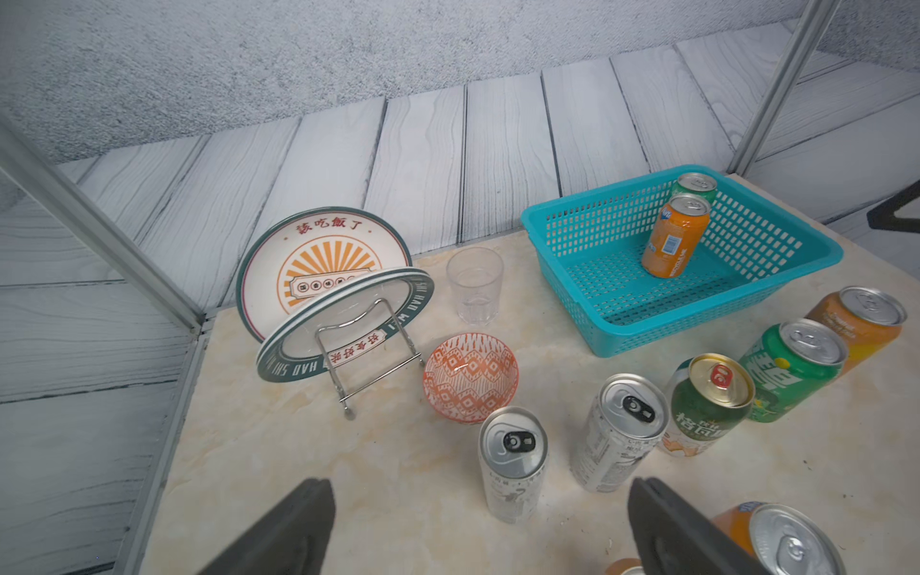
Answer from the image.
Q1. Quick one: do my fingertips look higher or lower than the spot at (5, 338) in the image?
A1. lower

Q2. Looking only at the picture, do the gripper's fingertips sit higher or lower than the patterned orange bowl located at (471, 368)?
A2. lower

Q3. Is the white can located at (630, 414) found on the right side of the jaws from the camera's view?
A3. yes

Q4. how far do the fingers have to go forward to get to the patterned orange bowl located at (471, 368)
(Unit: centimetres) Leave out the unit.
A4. 28.6

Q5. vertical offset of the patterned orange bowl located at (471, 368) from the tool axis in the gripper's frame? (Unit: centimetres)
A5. down by 17.9

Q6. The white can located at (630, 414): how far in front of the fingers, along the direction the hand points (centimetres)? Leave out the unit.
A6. 12.7

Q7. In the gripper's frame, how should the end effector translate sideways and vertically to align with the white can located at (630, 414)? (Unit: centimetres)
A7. right by 12.5 / down by 9.8

